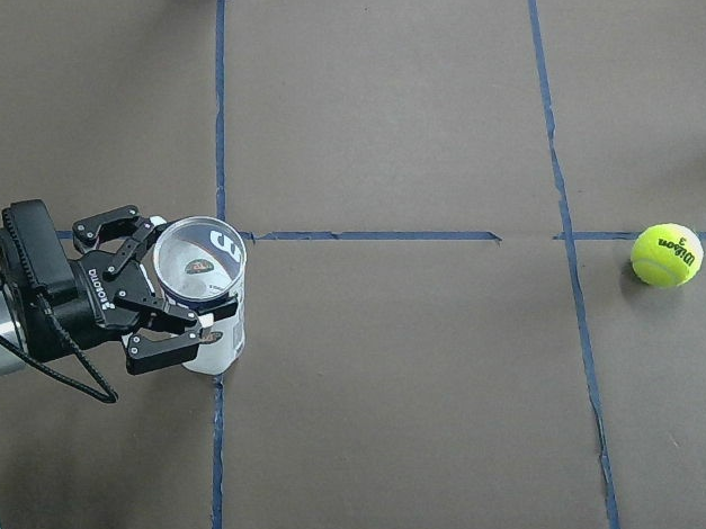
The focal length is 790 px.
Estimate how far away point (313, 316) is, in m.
0.862
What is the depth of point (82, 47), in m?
0.986
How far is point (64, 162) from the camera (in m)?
0.932
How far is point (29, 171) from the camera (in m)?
0.927
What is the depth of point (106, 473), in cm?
80.0
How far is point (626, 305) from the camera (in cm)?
86.8
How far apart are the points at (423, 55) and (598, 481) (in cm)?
54.8
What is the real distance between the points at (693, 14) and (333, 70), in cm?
47.9
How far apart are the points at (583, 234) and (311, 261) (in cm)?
31.4
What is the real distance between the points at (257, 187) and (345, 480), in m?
0.353
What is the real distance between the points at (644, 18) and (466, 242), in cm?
42.0
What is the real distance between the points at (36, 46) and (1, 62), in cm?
4.8
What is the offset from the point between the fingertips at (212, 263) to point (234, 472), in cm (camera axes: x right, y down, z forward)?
1.9, 20.1, 11.8
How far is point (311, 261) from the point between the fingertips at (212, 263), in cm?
23.6
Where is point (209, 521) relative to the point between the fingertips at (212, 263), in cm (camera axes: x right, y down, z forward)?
-0.6, 24.8, 10.6
